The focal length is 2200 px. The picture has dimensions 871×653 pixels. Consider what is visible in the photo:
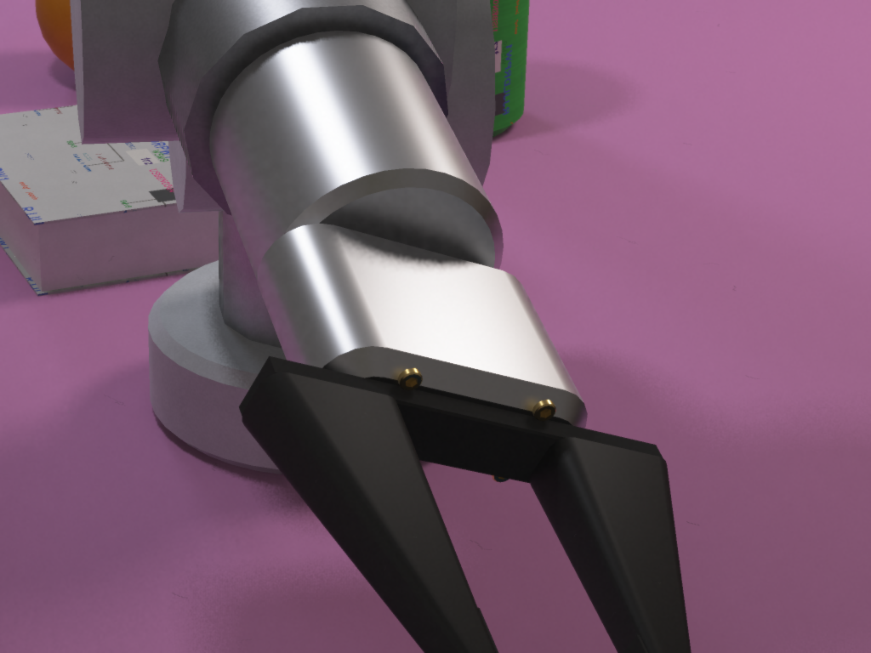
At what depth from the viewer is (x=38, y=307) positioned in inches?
32.17

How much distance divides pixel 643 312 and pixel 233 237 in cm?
18.9

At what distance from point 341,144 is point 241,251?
0.224 meters

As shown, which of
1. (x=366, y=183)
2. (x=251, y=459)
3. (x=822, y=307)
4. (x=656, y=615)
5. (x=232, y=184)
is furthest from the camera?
(x=822, y=307)

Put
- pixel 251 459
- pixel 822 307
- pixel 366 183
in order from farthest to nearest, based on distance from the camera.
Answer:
pixel 822 307 > pixel 251 459 > pixel 366 183

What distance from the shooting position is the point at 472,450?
0.458m

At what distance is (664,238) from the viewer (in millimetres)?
896

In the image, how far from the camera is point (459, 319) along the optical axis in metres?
0.471

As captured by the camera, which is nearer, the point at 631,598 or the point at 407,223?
the point at 631,598

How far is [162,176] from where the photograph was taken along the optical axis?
0.859 m

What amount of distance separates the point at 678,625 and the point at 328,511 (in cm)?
7.4

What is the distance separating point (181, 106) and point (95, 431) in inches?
8.73

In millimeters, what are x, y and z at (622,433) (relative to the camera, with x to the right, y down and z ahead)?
(63, 36, 741)

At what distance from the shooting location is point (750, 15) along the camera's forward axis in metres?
1.180

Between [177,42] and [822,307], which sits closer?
[177,42]

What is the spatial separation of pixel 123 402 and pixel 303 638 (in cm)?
15.8

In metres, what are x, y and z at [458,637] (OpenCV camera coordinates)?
(0.004, 0.056, 0.394)

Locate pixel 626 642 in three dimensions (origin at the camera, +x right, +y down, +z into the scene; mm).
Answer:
(37, 62, 429)

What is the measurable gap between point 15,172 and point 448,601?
1.641 feet

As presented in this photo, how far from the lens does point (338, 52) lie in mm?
515

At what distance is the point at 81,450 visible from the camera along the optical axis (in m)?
0.718

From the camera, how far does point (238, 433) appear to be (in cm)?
70.2

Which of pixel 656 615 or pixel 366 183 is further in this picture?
pixel 366 183
